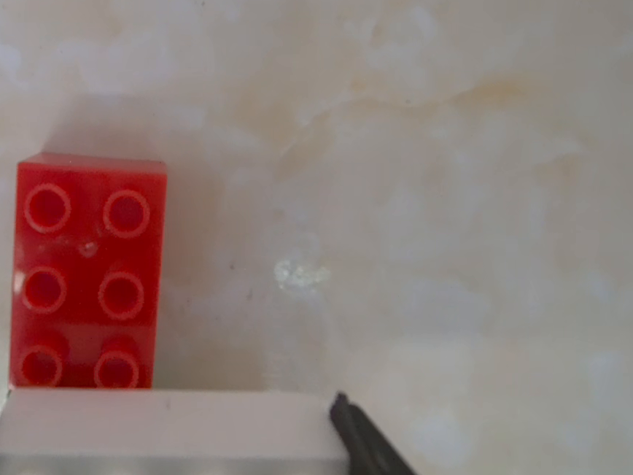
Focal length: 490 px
- So how far is the white brick near (x=164, y=470) from the red brick near (x=89, y=272) in millimeters?
- about 39 mm
- Depth to the spot at (x=361, y=230), please. Give it in millimeters.
- about 135 mm
- The marbled cream tabletop near (x=465, y=47) is how far from the camera in millimeters?
- about 133 mm
- If I'm looking through this camera, how far away is the white brick near (x=164, y=470) in millimeters?
- about 75 mm
- Does the spot at (x=550, y=114) sit beyond the 70 mm mark from the camera? Reply YES or NO.
- YES
- The red brick near (x=89, y=272) and the spot at (x=500, y=369): which is further from the camera?
- the spot at (x=500, y=369)
- Which is more close to camera, the spot at (x=250, y=5) or the spot at (x=475, y=416)?
- the spot at (x=250, y=5)
